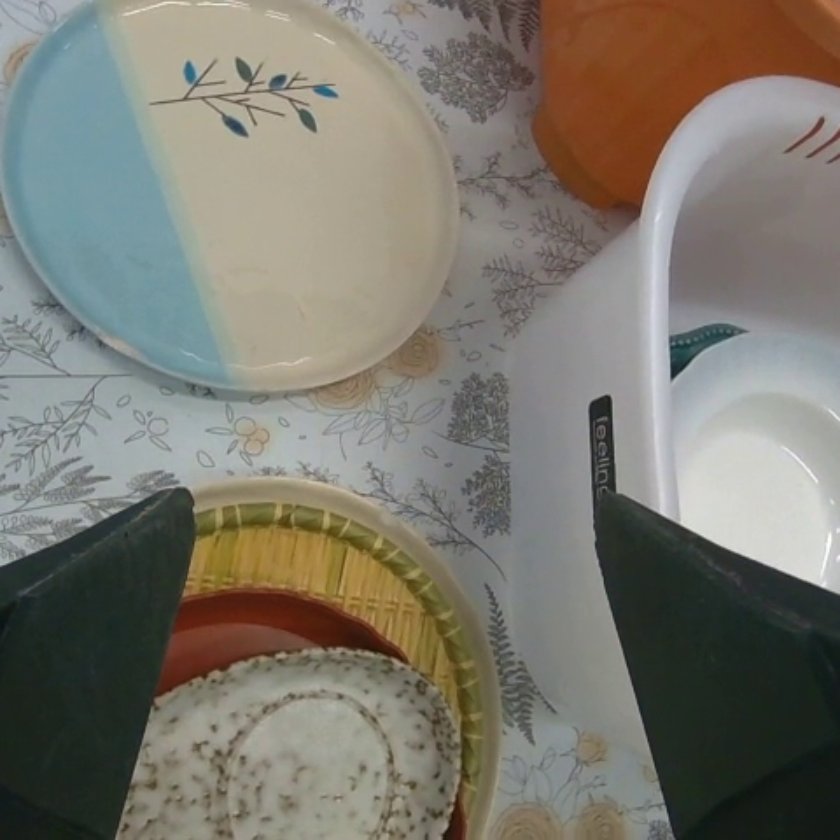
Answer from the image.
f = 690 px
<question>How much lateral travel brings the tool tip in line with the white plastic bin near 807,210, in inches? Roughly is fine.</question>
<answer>right by 7</answer>
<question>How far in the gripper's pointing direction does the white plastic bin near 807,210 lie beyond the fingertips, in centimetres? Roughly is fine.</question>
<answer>19</answer>
